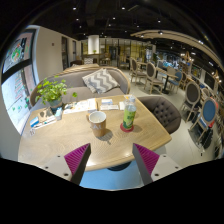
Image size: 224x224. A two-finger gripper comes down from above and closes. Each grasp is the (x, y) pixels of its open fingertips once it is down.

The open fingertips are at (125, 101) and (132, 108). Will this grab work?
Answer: No

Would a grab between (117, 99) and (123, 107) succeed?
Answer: No

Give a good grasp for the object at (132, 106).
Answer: [[124, 99], [135, 104]]

